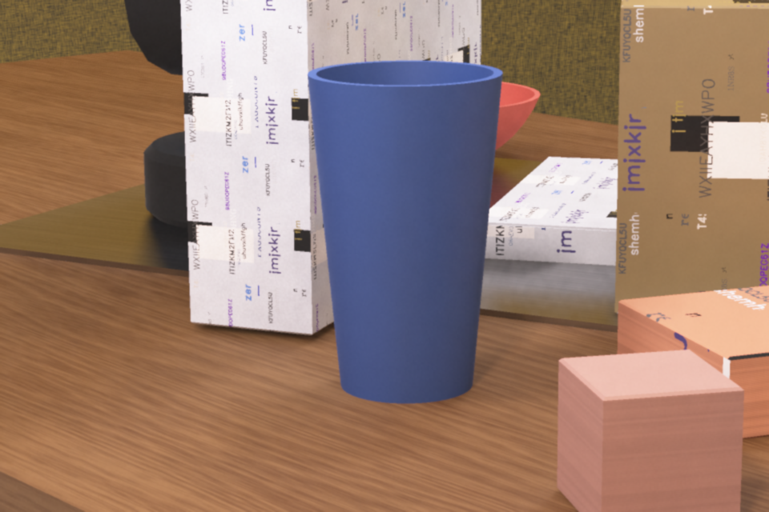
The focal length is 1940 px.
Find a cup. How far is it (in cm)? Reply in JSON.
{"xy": [405, 219], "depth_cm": 64.9}
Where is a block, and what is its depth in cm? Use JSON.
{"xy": [649, 434], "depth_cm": 54.0}
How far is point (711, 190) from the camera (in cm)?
75.8
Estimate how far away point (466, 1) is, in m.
0.877
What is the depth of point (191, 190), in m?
0.752
